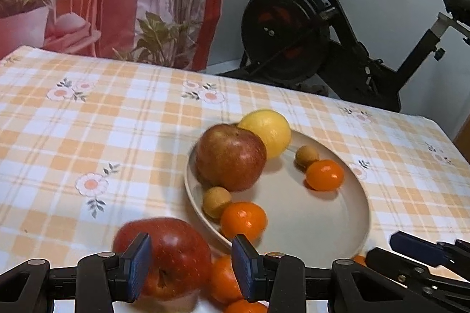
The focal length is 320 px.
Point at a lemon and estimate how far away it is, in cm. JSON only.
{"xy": [268, 124], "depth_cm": 32.2}
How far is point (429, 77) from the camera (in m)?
1.097
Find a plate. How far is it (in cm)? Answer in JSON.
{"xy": [320, 228], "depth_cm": 29.3}
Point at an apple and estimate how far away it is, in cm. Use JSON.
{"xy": [180, 254], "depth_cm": 19.8}
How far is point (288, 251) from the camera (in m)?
0.269
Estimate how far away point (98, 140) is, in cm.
34.6
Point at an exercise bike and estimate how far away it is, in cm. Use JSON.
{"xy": [287, 22], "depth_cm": 126.3}
